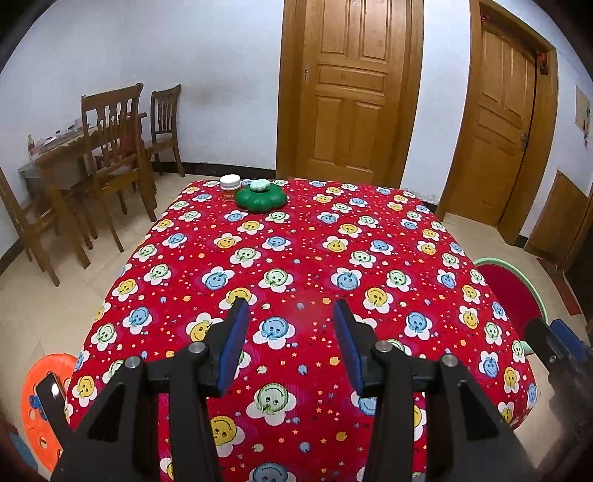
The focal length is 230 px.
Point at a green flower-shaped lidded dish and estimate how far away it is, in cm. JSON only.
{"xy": [261, 198], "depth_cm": 39.4}
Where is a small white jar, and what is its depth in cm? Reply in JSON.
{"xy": [230, 185], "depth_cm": 41.1}
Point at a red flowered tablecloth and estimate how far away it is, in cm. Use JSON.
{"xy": [315, 256], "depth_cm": 30.7}
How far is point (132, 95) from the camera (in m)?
0.783
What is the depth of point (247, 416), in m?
0.144
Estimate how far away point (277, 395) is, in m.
0.162
